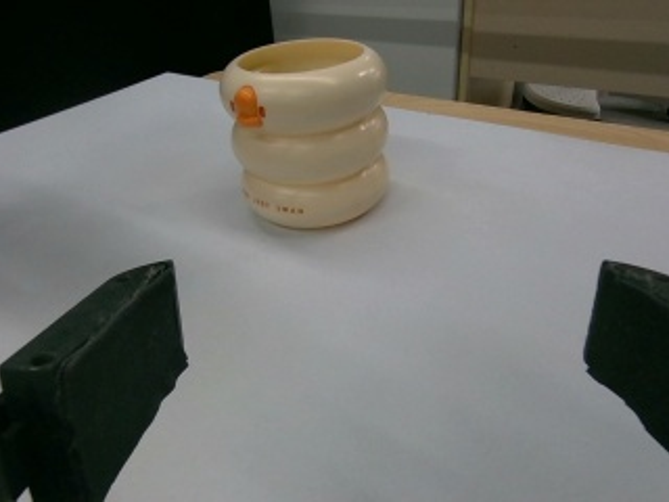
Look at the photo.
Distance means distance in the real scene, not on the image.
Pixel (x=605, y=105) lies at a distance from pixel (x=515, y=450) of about 2006 mm.
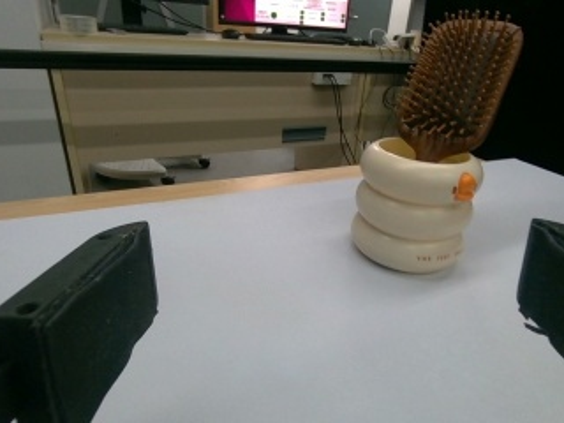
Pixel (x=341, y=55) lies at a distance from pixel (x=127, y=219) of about 1253 mm.
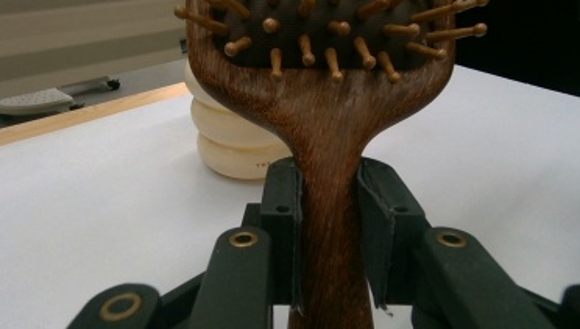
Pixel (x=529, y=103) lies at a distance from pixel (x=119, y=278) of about 490 mm.
